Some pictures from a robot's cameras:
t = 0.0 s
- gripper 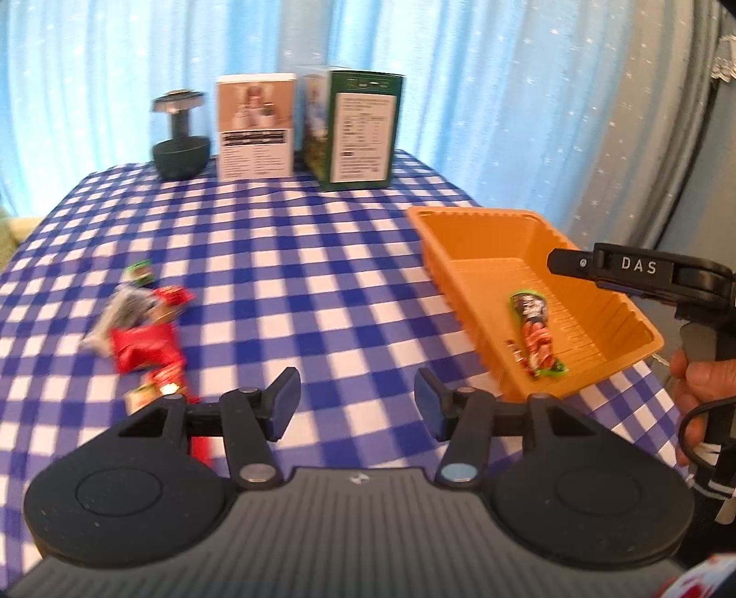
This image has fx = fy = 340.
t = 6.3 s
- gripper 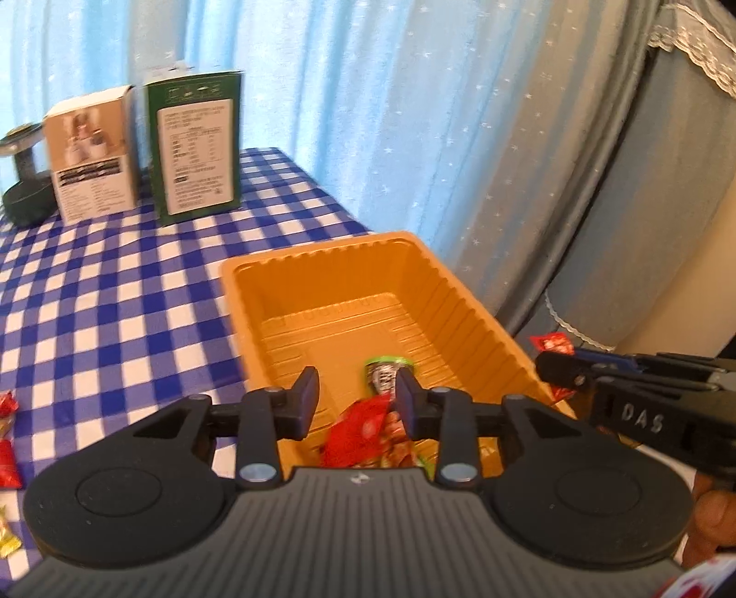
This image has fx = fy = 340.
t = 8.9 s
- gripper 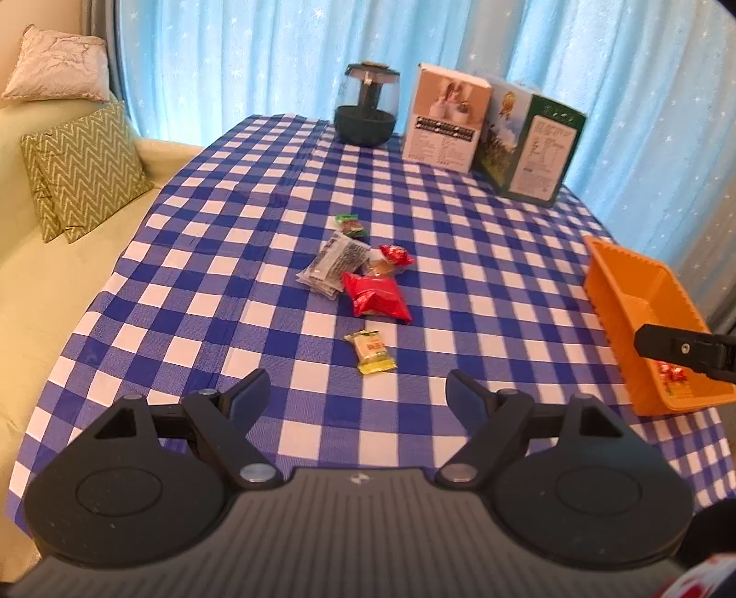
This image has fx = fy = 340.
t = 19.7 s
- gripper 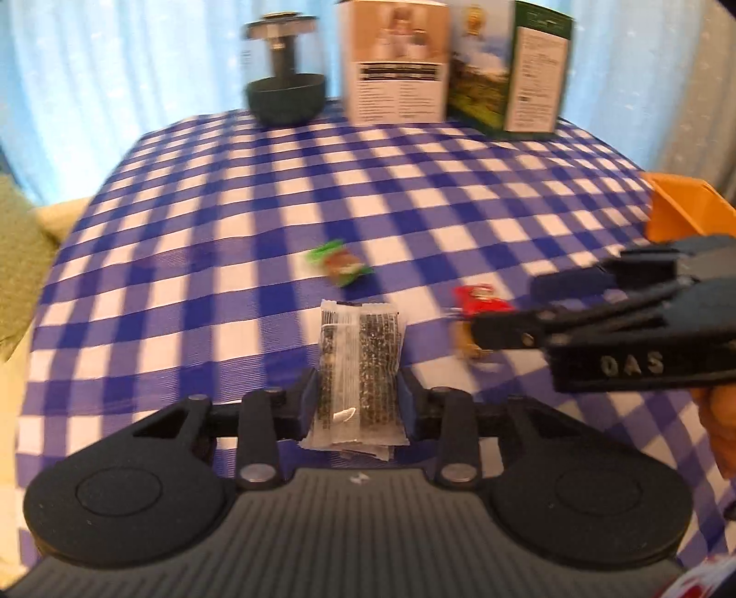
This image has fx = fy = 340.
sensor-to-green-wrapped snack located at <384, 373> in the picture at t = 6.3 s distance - 29.2 centimetres
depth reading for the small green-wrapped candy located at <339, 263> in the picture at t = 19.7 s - 23.0 centimetres
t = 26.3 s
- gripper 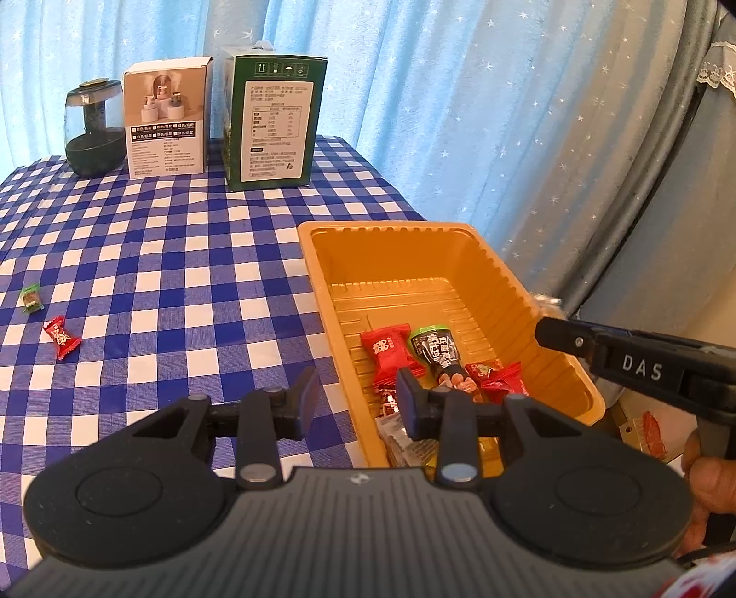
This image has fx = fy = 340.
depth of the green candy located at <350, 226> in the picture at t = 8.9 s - 40.7 centimetres
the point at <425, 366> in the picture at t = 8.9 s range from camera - 29.2 centimetres
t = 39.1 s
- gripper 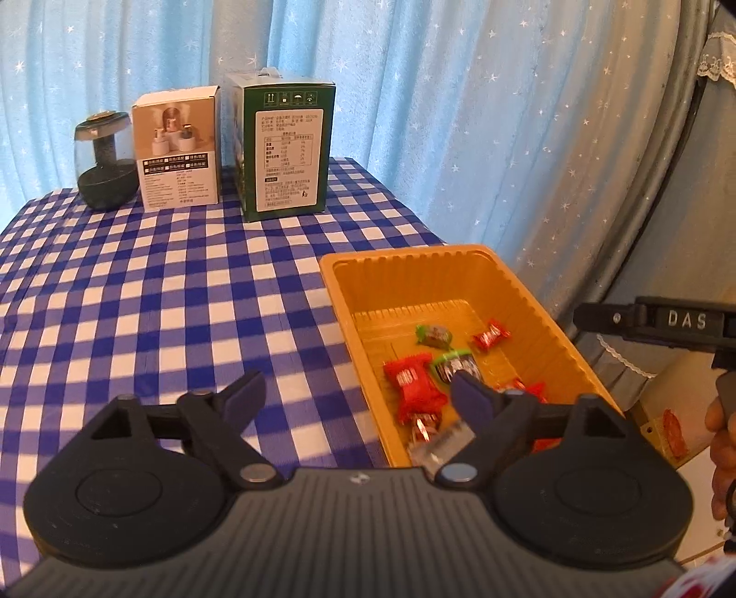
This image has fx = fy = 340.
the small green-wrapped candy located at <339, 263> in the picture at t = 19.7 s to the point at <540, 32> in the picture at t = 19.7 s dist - 39.9 centimetres
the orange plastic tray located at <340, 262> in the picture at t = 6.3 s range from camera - 35.2 centimetres
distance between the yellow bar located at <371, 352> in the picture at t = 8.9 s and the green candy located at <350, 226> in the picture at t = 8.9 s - 18.2 centimetres
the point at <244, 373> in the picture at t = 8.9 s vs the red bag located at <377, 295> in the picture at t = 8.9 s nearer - the point at <244, 373> in the picture at t = 8.9 s
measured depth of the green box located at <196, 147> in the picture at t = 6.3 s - 38.2 centimetres
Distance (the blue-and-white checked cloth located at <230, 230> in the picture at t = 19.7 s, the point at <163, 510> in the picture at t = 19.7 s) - 25.3 centimetres
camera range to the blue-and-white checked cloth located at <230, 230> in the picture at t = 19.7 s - 26.9 centimetres
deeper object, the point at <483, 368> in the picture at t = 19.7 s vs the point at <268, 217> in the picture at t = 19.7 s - the point at <268, 217> in the picture at t = 19.7 s
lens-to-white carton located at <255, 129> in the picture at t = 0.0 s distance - 52.8 centimetres
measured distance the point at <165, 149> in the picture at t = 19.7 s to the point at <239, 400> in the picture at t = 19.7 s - 43.0 centimetres
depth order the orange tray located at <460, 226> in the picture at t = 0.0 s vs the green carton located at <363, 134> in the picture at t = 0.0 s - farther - the green carton
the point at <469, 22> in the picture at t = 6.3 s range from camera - 59.7 centimetres
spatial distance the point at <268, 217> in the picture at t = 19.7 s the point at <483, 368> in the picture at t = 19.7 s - 20.6 centimetres
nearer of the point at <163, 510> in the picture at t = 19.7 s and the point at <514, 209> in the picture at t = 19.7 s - the point at <163, 510> in the picture at t = 19.7 s
